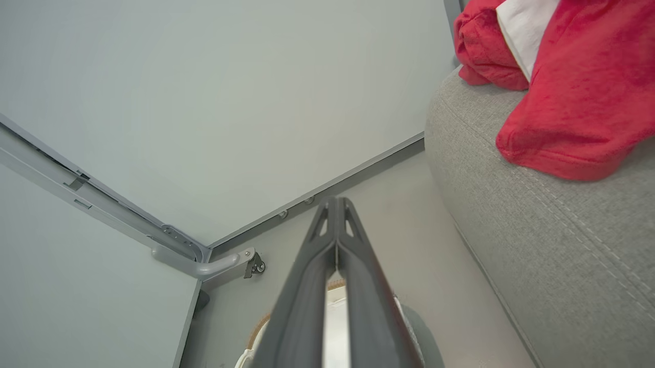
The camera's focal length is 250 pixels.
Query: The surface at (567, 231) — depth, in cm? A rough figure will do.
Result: 17 cm
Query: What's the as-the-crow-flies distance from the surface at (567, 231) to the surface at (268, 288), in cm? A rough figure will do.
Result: 71 cm
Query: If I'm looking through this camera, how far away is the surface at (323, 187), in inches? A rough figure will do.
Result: 31 in
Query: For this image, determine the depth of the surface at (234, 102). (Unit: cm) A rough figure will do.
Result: 60 cm
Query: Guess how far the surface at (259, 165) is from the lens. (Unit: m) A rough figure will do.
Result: 0.72 m
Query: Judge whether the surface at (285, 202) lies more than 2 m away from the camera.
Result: nope
